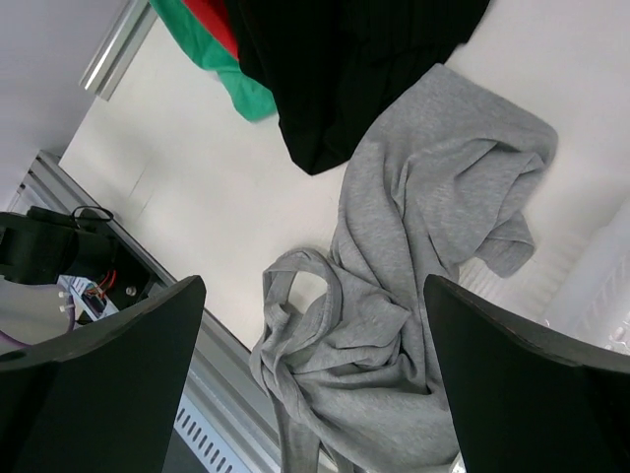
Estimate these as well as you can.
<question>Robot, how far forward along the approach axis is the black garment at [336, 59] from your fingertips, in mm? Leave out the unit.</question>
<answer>300</answer>
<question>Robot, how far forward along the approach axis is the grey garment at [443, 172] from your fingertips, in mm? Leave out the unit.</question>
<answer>172</answer>
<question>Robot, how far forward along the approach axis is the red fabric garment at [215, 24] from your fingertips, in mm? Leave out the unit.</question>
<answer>326</answer>
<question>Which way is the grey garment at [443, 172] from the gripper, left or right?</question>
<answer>right</answer>
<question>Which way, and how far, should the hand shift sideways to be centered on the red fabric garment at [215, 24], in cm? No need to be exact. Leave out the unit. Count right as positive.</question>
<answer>-10</answer>
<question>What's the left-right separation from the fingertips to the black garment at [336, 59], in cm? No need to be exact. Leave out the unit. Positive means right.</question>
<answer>+2</answer>
